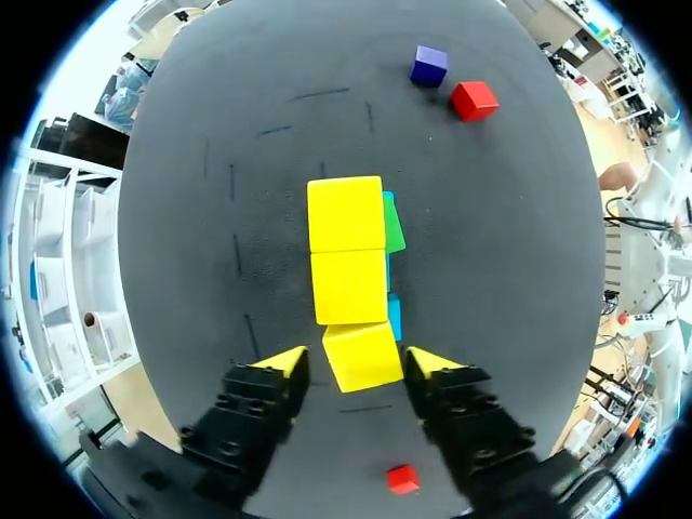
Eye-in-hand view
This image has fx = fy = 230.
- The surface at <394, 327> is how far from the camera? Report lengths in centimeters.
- 15.2 centimeters
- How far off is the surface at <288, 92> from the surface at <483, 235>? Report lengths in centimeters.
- 22.9 centimeters
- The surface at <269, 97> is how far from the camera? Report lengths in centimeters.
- 17.0 centimeters
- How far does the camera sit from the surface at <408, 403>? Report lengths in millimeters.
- 187 millimeters
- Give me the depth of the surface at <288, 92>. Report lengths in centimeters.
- 16.9 centimeters
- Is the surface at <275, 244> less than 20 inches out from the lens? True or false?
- True
